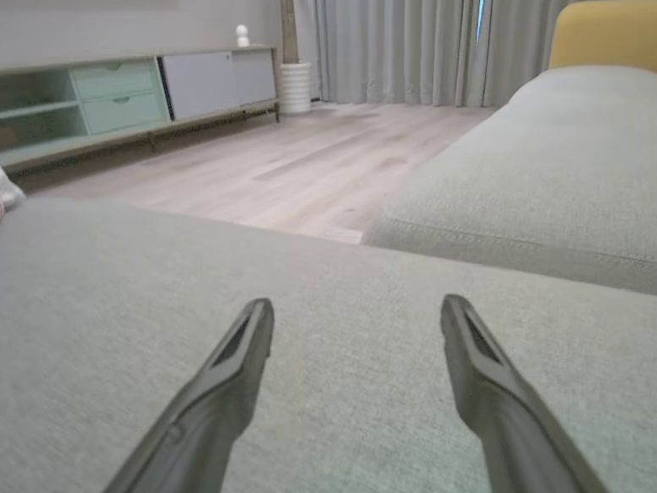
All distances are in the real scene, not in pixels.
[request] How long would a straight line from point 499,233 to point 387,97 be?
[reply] 3.486 m
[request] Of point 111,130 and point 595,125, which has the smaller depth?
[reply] point 595,125
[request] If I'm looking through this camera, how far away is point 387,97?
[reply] 3.654 m
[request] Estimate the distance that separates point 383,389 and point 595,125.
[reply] 0.722 m
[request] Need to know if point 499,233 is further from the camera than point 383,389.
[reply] yes
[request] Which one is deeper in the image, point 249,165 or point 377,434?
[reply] point 249,165
